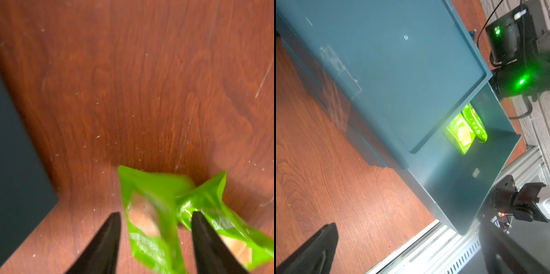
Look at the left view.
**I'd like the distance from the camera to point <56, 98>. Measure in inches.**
4.6 inches

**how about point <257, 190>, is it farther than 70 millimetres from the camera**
yes

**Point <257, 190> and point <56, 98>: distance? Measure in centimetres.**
16.1 centimetres

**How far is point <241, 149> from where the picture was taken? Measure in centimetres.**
10.0 centimetres

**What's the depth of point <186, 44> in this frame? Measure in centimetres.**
9.0 centimetres

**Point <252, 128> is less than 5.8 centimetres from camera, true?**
no

